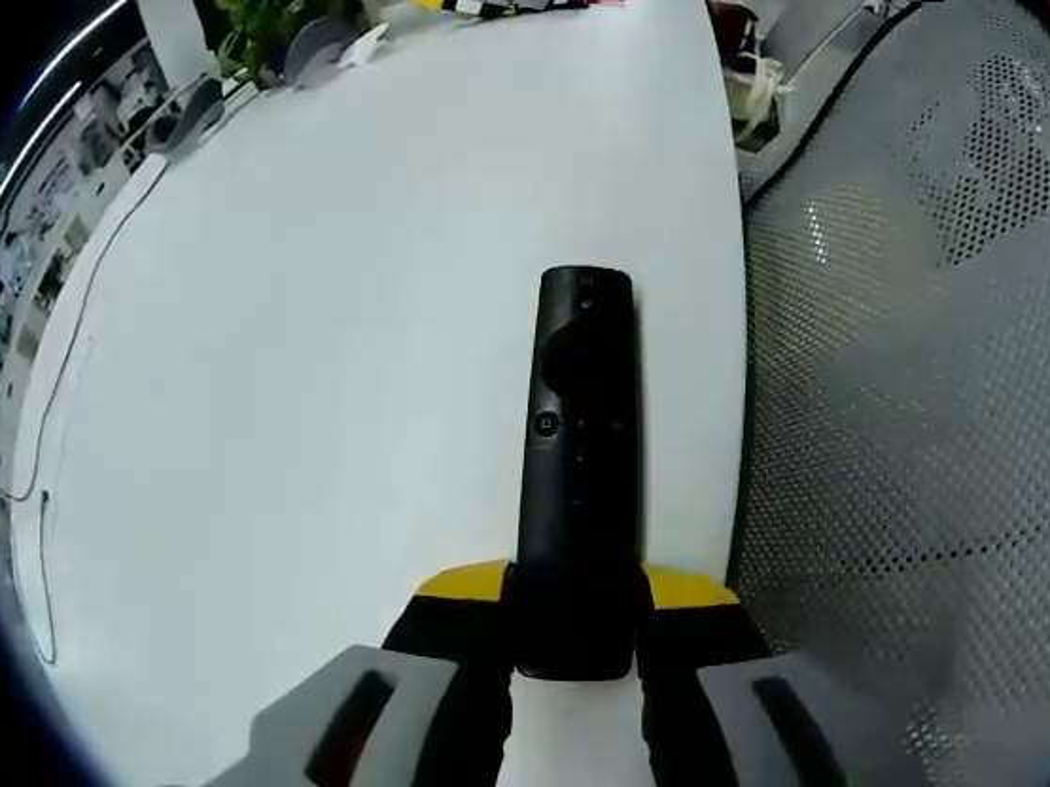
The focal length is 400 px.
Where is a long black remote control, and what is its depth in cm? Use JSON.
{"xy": [577, 574], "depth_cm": 9.9}
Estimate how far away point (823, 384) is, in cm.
13.3
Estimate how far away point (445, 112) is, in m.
0.246
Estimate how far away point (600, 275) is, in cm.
13.9
